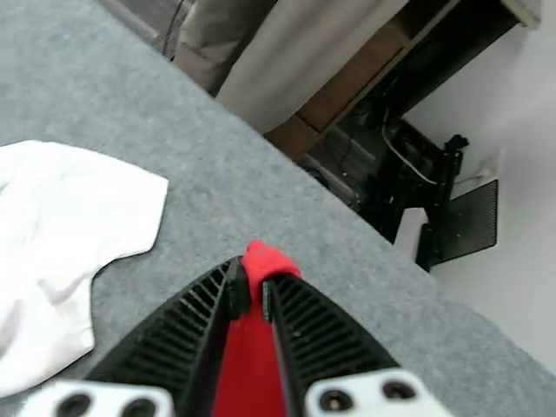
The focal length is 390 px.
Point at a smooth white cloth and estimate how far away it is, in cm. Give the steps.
Location: (80, 208)
Edge pixels: (83, 149), (83, 354)
Apparent span = 354 - 149 = 205 px
Actual span ~ 19.1 cm
Depth = focal length * actual span / apparent span = 390 * 19.1 / 205 = 36.3 cm
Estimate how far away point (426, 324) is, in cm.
46.9
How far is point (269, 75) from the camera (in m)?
0.691
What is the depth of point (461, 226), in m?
1.214
